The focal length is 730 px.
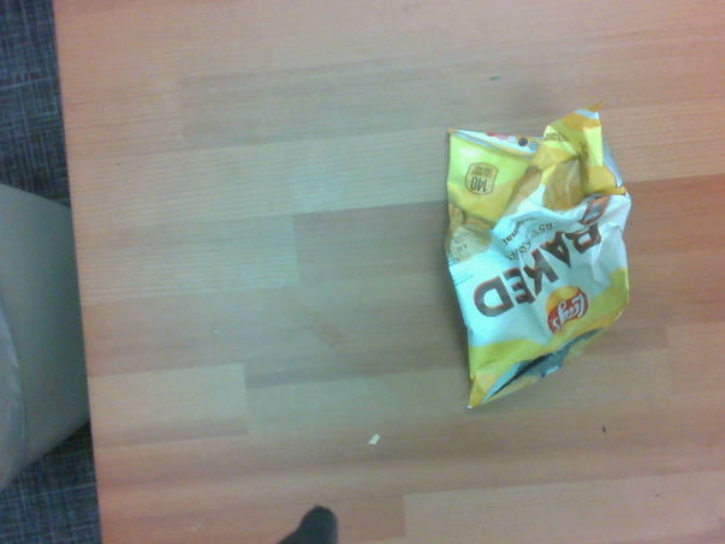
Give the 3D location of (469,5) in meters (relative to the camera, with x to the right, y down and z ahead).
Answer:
(0.064, -0.160, 0.438)

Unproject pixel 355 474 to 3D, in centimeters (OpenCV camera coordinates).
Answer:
(-0.4, 12.2, 44.0)

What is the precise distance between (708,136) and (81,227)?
37.8 centimetres

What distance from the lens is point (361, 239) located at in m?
0.44

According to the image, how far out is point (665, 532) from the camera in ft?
1.43

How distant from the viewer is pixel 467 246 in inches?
15.91

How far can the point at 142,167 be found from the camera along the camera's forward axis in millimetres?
443

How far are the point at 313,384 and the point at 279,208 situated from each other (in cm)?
10.9

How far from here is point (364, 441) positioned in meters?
0.44

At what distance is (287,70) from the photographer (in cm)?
44.0

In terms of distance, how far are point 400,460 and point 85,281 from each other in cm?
21.8

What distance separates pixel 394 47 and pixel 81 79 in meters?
0.19

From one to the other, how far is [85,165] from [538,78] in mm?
276

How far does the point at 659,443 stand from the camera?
43.6 cm

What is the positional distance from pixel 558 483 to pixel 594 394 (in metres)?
0.06

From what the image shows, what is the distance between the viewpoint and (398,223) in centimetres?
43.9

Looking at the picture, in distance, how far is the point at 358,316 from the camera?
0.44m

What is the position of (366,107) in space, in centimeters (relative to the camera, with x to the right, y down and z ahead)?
(0.2, -10.0, 43.9)
